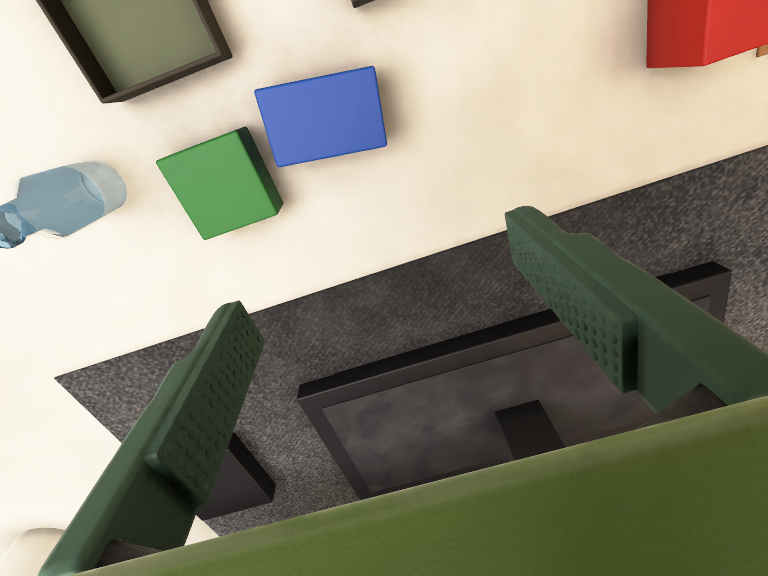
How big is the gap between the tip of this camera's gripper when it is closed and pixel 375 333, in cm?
24.5

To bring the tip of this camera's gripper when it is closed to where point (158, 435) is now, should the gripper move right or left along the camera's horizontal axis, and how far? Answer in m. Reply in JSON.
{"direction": "left", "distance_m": 0.052}

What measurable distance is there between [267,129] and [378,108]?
0.249 ft

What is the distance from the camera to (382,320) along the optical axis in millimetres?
378

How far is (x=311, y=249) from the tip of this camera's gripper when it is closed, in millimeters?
206

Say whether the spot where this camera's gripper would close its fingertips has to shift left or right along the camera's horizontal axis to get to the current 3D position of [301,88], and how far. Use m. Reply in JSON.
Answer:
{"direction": "left", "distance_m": 0.050}

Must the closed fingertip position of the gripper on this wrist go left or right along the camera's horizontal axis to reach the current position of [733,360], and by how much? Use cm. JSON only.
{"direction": "right", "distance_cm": 5.8}

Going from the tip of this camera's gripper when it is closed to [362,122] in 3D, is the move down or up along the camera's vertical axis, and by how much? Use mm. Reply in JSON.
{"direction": "up", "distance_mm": 110}

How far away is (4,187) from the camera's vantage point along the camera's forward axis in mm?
298

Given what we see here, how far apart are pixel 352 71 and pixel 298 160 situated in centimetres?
6.7

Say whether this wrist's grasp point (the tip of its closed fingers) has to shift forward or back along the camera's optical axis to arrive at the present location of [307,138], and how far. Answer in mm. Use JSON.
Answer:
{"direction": "forward", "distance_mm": 111}

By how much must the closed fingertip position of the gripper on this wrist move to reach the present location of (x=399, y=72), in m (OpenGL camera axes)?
(0.015, 0.156, -0.130)

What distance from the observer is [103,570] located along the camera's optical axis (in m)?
0.05

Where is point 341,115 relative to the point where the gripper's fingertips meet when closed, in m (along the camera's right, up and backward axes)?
(-0.025, 0.113, -0.105)

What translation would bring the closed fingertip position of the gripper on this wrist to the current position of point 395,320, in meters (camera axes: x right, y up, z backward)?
(0.015, -0.035, -0.233)

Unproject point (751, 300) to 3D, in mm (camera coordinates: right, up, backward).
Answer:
(388, -13, -395)

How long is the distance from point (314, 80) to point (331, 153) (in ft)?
0.15

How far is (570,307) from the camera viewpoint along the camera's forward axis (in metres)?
0.10

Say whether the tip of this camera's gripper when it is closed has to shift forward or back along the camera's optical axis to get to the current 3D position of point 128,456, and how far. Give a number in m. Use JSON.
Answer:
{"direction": "back", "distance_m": 0.059}

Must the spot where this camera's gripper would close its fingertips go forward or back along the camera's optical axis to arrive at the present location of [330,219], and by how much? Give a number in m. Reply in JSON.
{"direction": "forward", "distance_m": 0.181}
